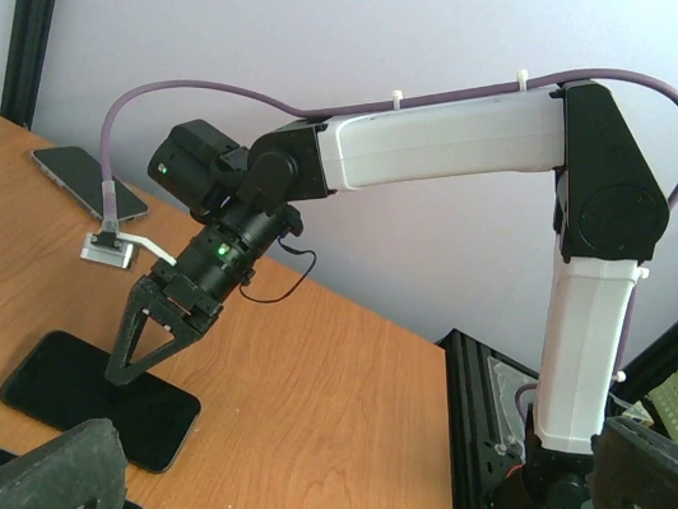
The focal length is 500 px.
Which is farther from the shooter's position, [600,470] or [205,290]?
[205,290]

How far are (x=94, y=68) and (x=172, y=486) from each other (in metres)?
0.557

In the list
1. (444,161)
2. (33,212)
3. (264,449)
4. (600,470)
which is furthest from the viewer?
(33,212)

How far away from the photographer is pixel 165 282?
393 millimetres

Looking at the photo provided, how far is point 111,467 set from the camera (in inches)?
3.58

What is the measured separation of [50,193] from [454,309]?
58.3 centimetres

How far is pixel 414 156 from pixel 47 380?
1.144ft

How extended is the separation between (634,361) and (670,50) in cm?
46.5

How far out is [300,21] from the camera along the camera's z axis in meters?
0.619

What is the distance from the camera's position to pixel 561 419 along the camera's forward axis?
0.411 meters

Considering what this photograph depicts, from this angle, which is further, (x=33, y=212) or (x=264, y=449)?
(x=33, y=212)

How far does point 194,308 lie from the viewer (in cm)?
39.3

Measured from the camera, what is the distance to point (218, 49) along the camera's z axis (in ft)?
2.123

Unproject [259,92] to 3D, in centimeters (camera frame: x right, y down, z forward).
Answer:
(-10.5, -21.4, 66.6)

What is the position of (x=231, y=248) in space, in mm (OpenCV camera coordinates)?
(-89, -5, 417)

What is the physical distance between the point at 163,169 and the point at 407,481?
0.393 m

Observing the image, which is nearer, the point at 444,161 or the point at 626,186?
the point at 626,186

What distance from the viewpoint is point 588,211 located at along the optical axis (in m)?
0.333

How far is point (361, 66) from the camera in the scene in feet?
2.080

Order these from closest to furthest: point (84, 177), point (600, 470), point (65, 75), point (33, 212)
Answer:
point (600, 470)
point (33, 212)
point (84, 177)
point (65, 75)

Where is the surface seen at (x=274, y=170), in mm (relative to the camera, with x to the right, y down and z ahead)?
(-51, -66, 396)

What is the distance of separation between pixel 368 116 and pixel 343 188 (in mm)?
57

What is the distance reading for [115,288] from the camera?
0.532 m
